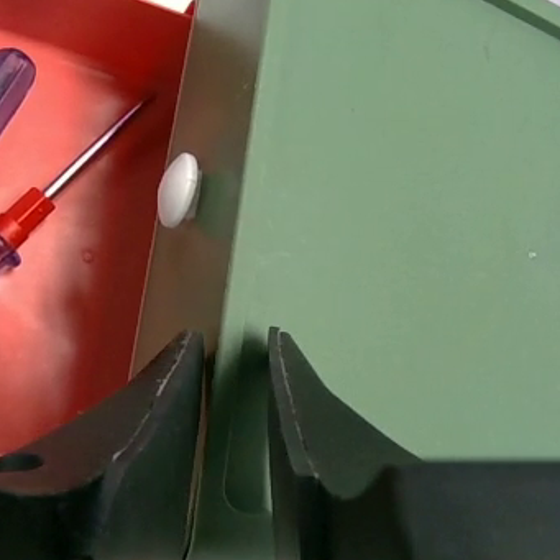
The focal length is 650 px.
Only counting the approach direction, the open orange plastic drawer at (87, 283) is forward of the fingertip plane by 0.089 meters.
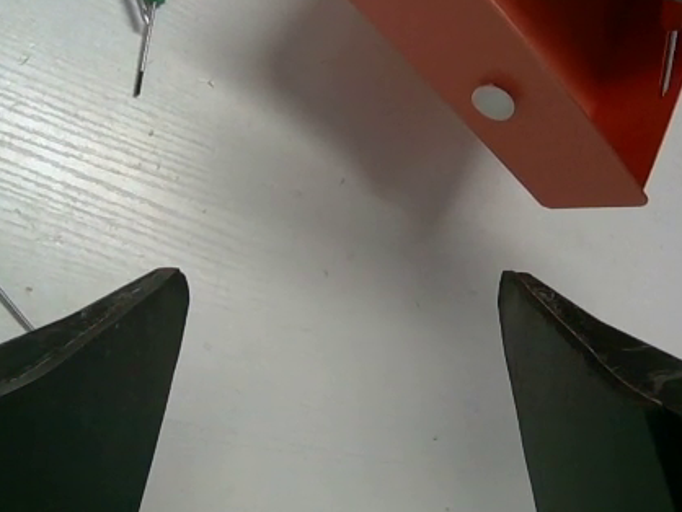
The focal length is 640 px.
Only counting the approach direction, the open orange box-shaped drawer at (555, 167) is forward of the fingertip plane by 0.146 meters.
